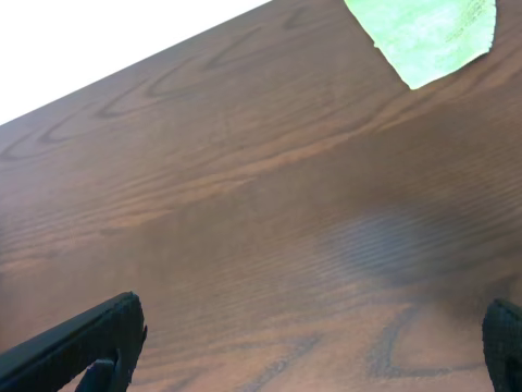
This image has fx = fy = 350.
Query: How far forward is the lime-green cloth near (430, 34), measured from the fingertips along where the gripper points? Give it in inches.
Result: Approximately 15.0 inches
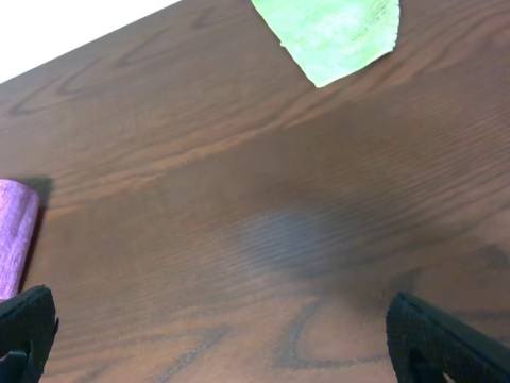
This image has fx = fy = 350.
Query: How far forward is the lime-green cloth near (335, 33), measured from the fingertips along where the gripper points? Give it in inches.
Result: Approximately 15.0 inches
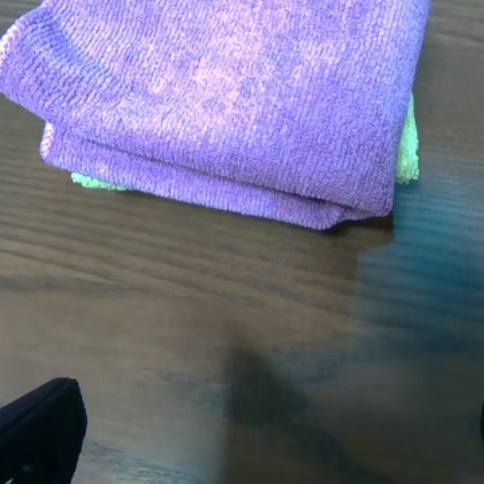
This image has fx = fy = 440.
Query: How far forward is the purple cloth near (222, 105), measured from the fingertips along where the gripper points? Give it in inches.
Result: Approximately 3.3 inches
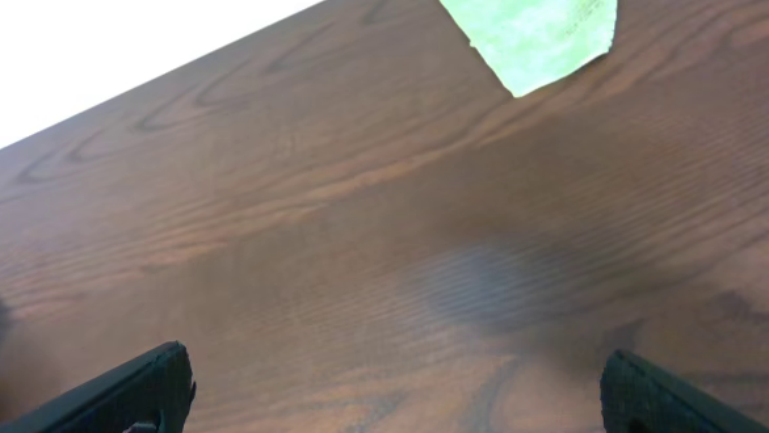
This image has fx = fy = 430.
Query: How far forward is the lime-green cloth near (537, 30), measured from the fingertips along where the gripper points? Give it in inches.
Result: Approximately 15.0 inches
